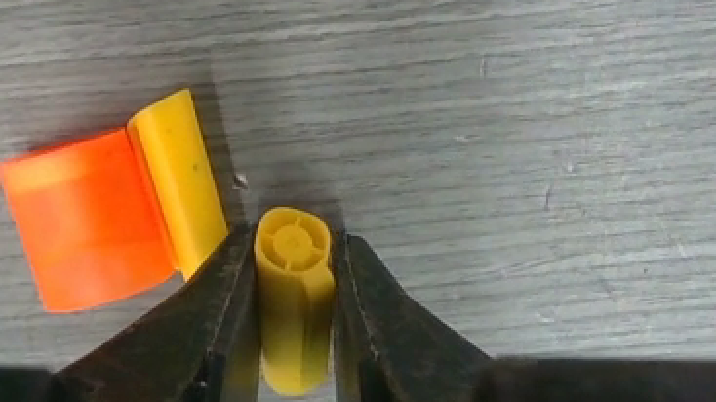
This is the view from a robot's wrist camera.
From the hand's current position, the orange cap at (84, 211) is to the left.
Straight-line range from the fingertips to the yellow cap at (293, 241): 1.8 cm.
